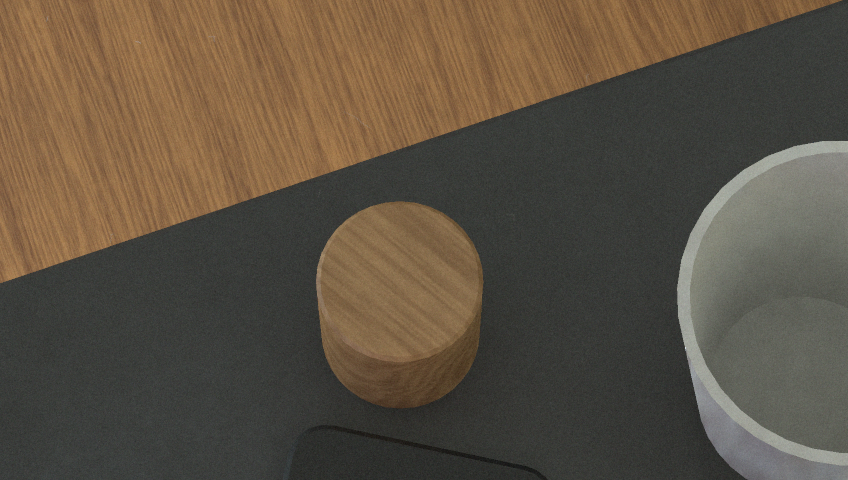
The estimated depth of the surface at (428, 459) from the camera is 0.84 m.
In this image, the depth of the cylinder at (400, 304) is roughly 0.81 m.
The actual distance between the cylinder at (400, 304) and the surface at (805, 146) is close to 0.11 m.
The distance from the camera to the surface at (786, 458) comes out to 0.77 m.
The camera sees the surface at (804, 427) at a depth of 0.85 m.
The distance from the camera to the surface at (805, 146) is 0.78 m.
